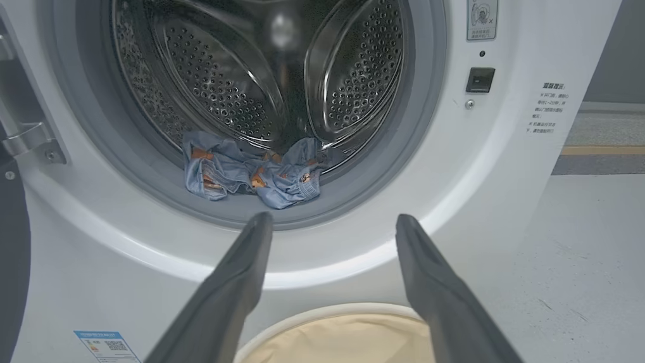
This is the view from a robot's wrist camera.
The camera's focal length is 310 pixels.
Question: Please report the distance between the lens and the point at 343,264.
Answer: About 16.0 inches

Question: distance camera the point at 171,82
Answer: About 24.8 inches

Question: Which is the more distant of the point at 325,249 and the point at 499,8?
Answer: The point at 325,249

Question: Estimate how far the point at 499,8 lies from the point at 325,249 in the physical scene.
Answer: About 12.2 inches

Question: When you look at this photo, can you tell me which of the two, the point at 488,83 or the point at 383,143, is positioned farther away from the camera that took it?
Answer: The point at 383,143

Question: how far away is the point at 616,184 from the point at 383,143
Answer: About 45.7 inches

